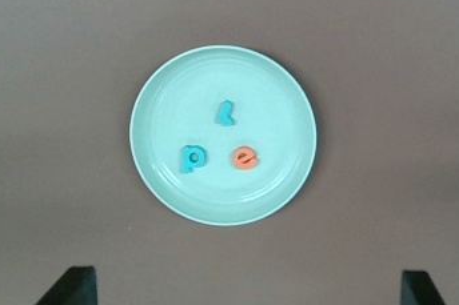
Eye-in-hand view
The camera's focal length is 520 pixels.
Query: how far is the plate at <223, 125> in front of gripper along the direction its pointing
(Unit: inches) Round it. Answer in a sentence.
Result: Depth-wise, along the approach, the plate at <223, 125> lies in front of the fingers by 16 in.
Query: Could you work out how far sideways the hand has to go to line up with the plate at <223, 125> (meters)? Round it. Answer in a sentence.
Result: To be in line with the plate at <223, 125>, the fingertips should slide 0.06 m left.
